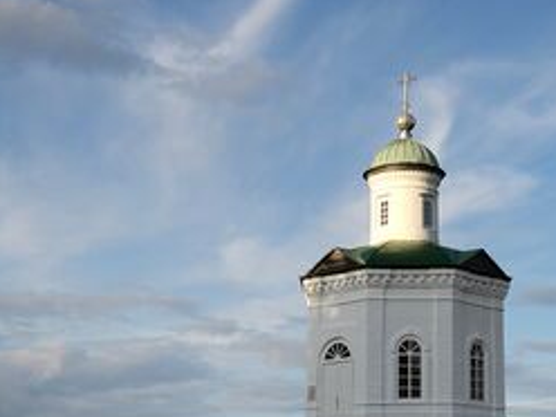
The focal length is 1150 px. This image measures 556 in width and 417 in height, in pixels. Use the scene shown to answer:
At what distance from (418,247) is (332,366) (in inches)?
216

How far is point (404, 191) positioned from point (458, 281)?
5.09 m

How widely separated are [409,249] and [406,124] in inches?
234

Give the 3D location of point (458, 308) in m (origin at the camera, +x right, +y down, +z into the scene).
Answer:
(6.48, 3.60, 40.70)

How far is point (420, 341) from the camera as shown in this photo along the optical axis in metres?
40.4

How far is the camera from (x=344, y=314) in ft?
137

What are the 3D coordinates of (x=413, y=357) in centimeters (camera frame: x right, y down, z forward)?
(482, 530, 4035)

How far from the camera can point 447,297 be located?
4047 cm

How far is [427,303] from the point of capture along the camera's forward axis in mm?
40638

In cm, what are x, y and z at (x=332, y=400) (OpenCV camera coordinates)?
(200, 692, 4131)

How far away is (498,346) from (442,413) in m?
3.91

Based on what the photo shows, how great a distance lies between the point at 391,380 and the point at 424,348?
1619mm

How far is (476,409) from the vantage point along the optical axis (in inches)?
1595

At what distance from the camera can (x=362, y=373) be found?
40482 mm

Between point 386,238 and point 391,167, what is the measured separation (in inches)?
110

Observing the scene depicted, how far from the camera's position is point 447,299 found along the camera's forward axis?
40.4 meters

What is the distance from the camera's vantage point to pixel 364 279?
41.0 m

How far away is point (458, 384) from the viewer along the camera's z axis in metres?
40.0
